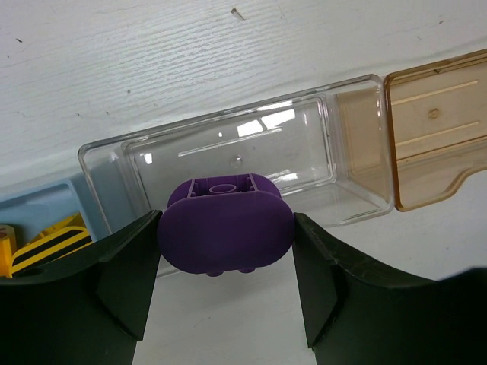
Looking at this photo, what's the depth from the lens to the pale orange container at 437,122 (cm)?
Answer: 23.5 cm
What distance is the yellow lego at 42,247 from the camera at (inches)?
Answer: 7.2 in
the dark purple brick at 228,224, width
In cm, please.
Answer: 6.0 cm
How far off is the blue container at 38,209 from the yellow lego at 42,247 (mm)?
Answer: 39 mm
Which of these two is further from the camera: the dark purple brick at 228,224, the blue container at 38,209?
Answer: the blue container
